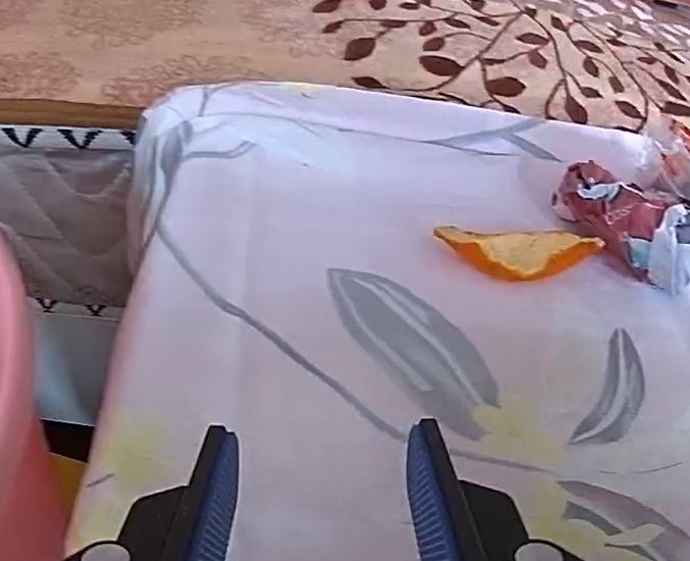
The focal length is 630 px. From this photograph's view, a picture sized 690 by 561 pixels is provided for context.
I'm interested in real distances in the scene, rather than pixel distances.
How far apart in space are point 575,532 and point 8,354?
18.0cm

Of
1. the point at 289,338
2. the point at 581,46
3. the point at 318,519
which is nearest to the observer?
the point at 318,519

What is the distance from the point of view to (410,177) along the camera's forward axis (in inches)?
11.72

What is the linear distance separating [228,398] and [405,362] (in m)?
0.065

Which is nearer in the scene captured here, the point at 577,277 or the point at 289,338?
the point at 289,338

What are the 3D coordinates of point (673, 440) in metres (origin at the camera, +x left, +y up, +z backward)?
(-0.126, -0.061, -0.212)

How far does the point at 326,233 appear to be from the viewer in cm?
26.5

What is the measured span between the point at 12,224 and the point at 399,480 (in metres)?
0.344

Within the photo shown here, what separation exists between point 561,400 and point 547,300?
0.166 ft

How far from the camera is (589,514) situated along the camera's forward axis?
187 mm

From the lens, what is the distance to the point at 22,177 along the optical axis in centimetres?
37.5

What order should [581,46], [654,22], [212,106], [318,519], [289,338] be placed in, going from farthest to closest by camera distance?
[654,22], [581,46], [212,106], [289,338], [318,519]

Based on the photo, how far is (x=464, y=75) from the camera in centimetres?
37.3

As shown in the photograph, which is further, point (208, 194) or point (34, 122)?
point (34, 122)

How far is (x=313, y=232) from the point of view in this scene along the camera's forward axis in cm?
26.4

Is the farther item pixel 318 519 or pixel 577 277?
pixel 577 277

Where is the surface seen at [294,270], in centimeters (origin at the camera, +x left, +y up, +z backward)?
(2.0, 0.4, -24.6)

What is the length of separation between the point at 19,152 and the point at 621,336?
1.176ft

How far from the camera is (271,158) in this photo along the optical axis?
292 mm

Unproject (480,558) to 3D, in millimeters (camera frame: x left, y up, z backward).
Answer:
(-19, -39, -81)

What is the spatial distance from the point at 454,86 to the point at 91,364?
366 millimetres

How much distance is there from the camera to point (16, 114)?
1.077 feet

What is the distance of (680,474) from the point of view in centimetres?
20.1
